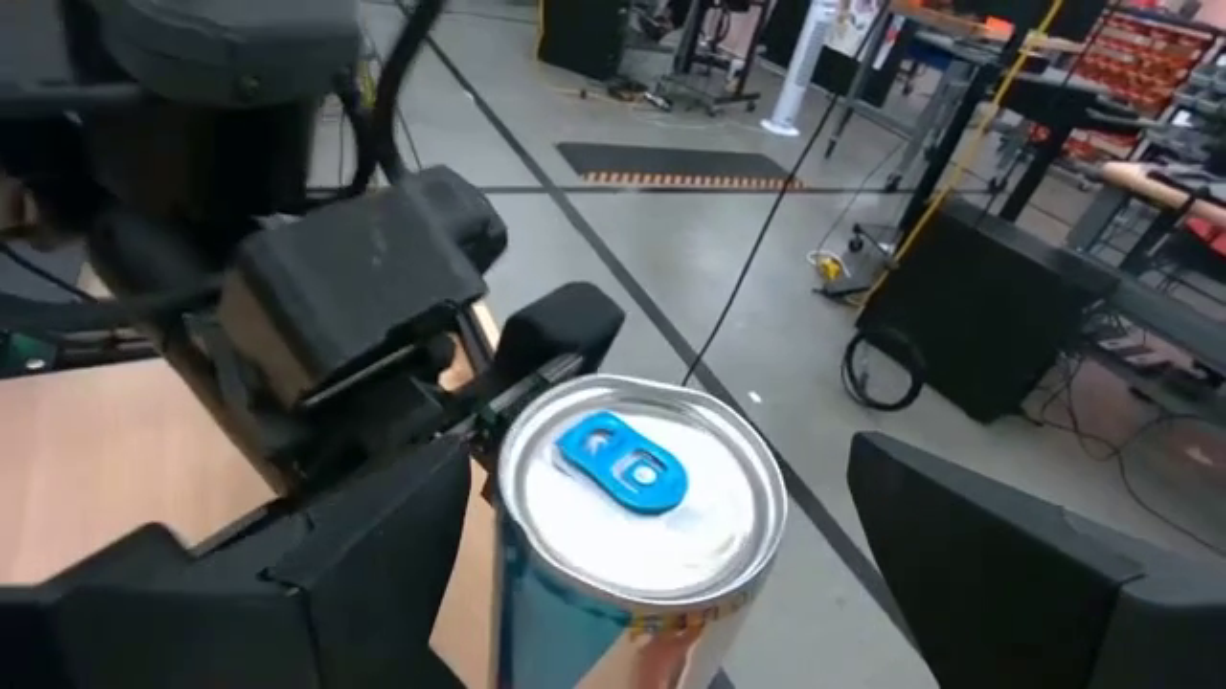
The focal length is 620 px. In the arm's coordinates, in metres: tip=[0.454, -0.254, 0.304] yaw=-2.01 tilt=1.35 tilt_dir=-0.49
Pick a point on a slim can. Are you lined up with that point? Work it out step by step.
Slim can: at (640, 481)
Spot straight below the gripper: (663, 467)
Error right in the picture ≈ -0.003 m
Error up in the picture ≈ -0.004 m
Picture right, in the arm's axes = (cos(yaw), sin(yaw)) = (cos(-2.01), sin(-2.01)) = (-0.425, -0.905)
Picture up, in the arm's axes = (-sin(yaw), cos(yaw)) = (0.905, -0.425)
Move = error right × picture right + error up × picture up = -0.003 × (-0.425, -0.905) + (-0.004) × (0.905, -0.425) = (-0.002, 0.004) m
Goal = tip + move = (0.454, -0.254) + (-0.002, 0.004) = (0.452, -0.250) m
Distance to move = √((-0.002)² + 0.004²) = 0.004 m
Lined up (within 0.02 m)? 0.004 < 0.02, so yes
